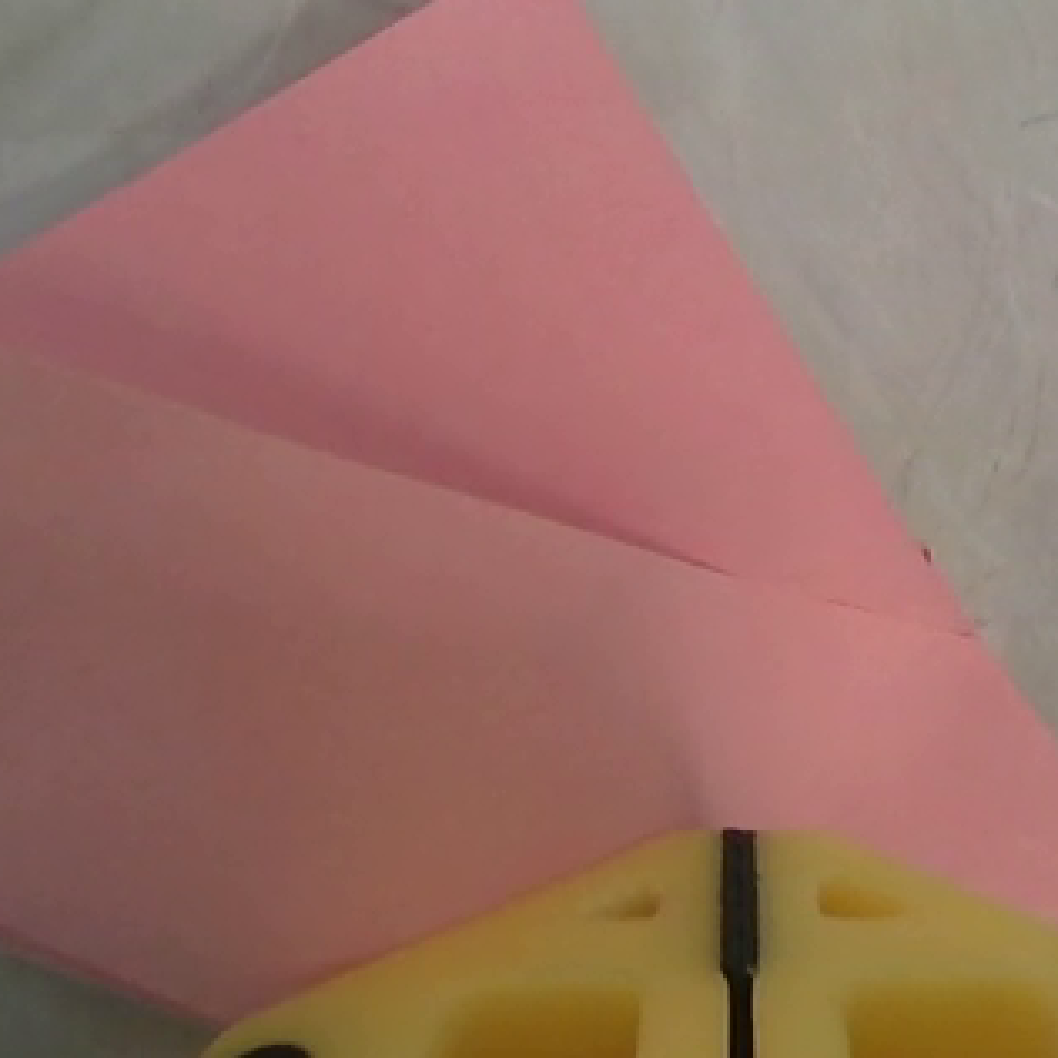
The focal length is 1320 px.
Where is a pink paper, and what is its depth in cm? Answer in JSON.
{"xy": [446, 269], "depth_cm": 8.7}
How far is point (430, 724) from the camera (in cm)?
8.3
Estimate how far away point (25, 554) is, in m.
0.072
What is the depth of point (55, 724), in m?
0.072
